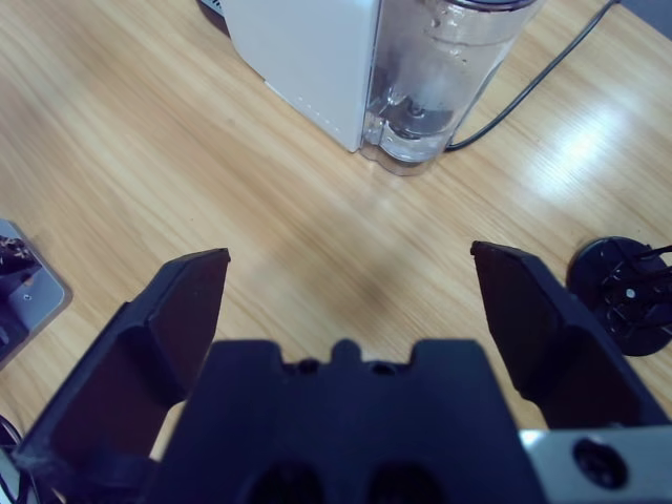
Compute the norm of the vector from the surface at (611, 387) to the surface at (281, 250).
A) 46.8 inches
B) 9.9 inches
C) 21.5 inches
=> B
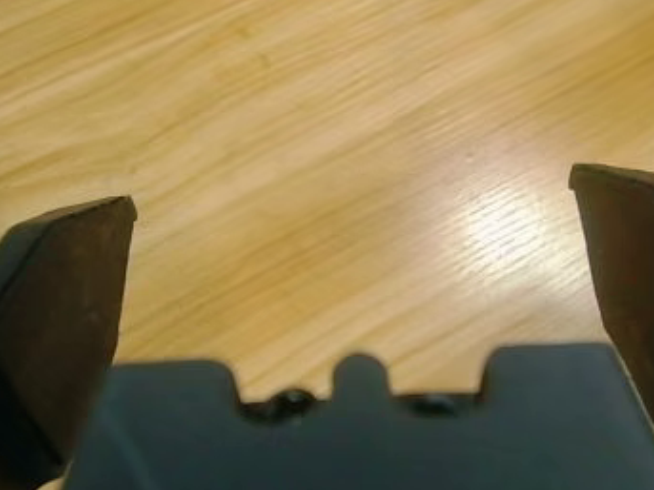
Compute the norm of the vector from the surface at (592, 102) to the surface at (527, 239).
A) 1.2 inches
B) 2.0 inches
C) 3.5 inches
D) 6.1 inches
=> C
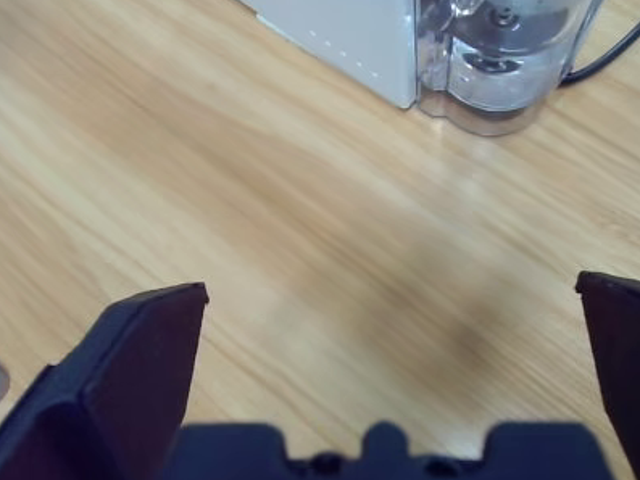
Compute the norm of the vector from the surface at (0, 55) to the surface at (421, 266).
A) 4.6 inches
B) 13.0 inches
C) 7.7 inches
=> B
